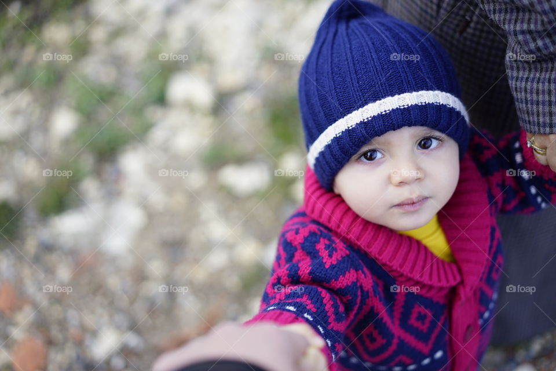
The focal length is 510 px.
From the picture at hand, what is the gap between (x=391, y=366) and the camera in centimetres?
120

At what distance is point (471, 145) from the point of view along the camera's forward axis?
4.06 feet

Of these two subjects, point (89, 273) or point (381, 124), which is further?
point (89, 273)

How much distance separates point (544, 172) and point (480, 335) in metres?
0.46

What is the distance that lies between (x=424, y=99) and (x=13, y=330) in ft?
5.40

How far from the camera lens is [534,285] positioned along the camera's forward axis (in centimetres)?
162

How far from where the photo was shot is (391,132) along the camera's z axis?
1.02 m

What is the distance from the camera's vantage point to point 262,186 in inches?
84.2

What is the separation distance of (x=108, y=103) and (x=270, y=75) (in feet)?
2.58

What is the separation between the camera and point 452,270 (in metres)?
1.13

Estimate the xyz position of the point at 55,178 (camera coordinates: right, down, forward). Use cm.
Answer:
(-97, -3, 221)

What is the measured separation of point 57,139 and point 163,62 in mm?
623

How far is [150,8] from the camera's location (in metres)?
2.77

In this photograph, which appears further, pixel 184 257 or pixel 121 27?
pixel 121 27

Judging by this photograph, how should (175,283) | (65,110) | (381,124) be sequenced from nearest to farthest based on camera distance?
(381,124)
(175,283)
(65,110)

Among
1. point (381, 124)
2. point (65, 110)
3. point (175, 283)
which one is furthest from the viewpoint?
point (65, 110)

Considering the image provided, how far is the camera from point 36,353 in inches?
70.2

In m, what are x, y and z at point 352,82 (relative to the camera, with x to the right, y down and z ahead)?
(0.15, -0.21, 1.03)

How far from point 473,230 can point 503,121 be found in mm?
315

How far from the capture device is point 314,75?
1102 mm

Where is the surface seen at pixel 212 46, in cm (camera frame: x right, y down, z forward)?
(-33, -71, 256)

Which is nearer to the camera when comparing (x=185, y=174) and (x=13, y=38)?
(x=185, y=174)

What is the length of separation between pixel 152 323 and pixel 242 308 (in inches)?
13.3
